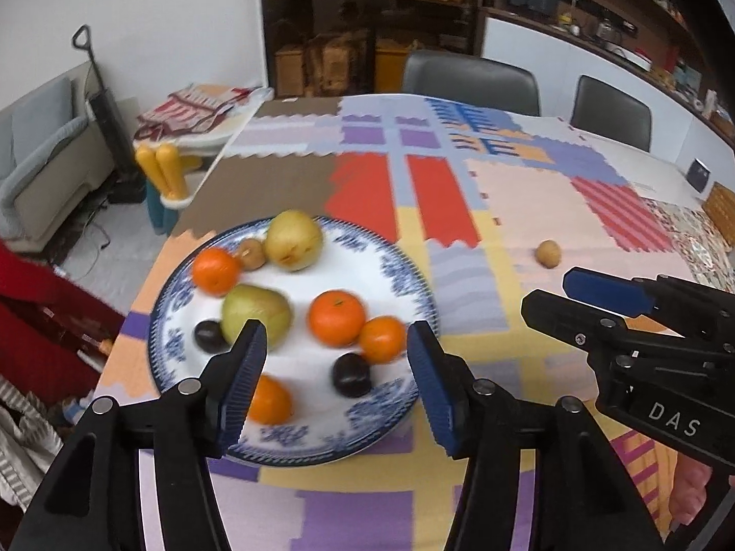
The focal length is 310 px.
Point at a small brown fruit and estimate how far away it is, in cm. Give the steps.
Position in the image: (251, 253)
Edges: (247, 239), (253, 270)
Apparent span = √((253 − 247)² + (270 − 239)²) = 32 px
True span ≈ 2.7 cm
Depth = focal length × true span ÷ apparent span = 310 × 2.7 ÷ 32 = 26.2 cm
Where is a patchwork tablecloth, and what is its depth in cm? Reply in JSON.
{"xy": [519, 186], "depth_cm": 36.6}
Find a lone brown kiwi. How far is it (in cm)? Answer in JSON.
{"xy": [548, 254], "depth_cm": 25.5}
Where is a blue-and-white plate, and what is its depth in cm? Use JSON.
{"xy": [391, 268], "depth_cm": 25.5}
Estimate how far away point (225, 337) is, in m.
0.198
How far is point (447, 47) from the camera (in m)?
1.170
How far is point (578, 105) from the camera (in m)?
0.676
